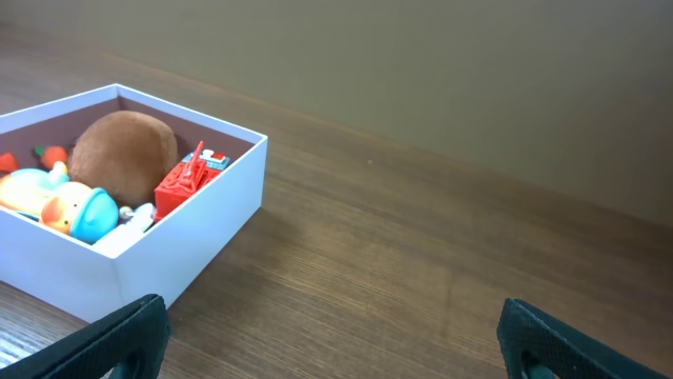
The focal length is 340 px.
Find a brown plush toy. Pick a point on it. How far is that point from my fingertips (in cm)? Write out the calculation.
Where the fingertips would meet: at (332, 313), depth ≈ 9.5 cm
Brown plush toy: at (122, 161), depth ≈ 30.5 cm
Forward = object depth − fingertip depth = 30.5 − 9.5 = 21.0 cm
Right of the fingertips ≈ -19.0 cm
Down from the fingertips ≈ -5.9 cm
Distance = √(forward² + right² + down²) = √(21.0² + (-19.0)² + (-5.9)²) = 28.9 cm
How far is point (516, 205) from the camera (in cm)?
52.4
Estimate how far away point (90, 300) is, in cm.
22.7
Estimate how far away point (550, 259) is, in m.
0.430
